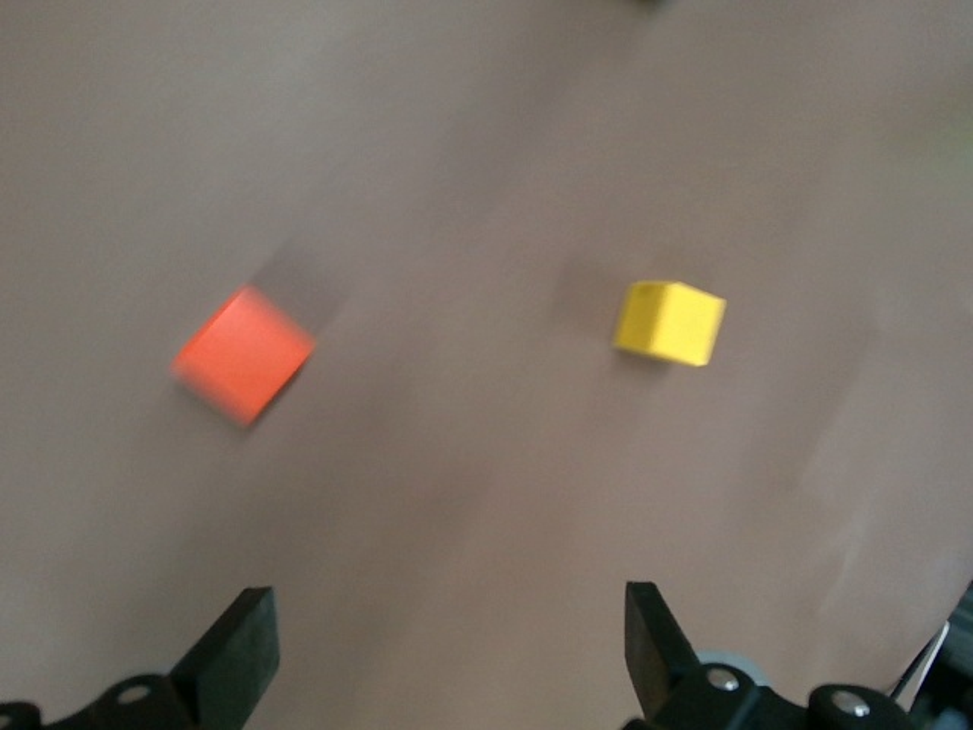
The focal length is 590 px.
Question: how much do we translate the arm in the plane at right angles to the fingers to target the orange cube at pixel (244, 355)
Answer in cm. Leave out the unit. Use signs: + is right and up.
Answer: [-12.1, 5.8]

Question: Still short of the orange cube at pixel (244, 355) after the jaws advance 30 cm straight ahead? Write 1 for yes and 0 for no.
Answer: 0

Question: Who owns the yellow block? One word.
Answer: Unknown

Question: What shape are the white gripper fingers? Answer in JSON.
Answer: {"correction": "the gripper fingers are black, not white", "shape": "angular, wedge-like"}

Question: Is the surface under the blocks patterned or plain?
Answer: The surface is plain, with only soft shadows and faint sheen on it.

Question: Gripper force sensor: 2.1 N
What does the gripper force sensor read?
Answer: It reads 2.1 N

